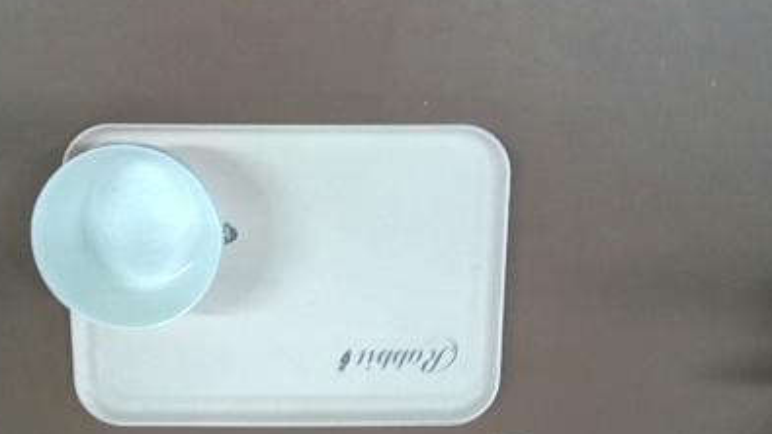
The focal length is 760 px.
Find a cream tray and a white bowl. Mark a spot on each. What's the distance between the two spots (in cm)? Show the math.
Cream tray: pixel (335, 280), depth ≈ 53.8 cm
White bowl: pixel (129, 235), depth ≈ 51.2 cm
Gap in the image plane ≈ 14.3 cm
Depth gap = 53.8 - 51.2 = 2.6 cm
Total distance = sqrt(gap in the image plane^2 + depth gap^2) = sqrt(14.3^2 + 2.6^2) = 14.5 cm
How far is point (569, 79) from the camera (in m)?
0.515
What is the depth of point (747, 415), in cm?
56.4
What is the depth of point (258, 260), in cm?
53.4
